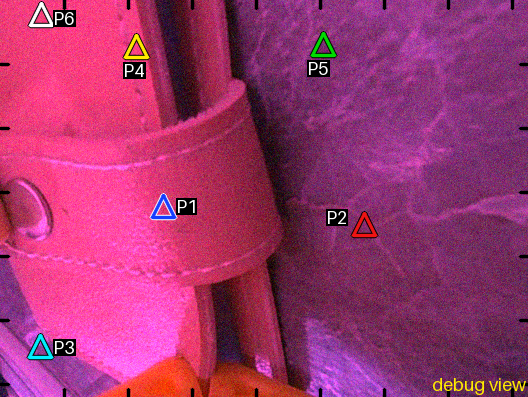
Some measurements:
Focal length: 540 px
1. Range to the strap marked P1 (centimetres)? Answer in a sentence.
The camera's distance to the strap marked P1 comes out to 6.2 cm.
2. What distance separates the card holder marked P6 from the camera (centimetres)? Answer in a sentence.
Measured from the camera, the card holder marked P6 is 6.9 cm away.
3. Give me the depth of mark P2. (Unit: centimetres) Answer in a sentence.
From the look of it, mark P2 is 6.8 cm from the camera.
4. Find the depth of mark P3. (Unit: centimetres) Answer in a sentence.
Seen from the camera, mark P3 lies at a depth of 22.8 cm.
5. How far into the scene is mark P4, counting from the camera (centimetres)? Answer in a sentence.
Mark P4 has a depth from the camera of 6.1 cm.
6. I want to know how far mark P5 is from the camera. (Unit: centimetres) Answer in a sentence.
The camera's distance to mark P5 comes out to 6.1 cm.
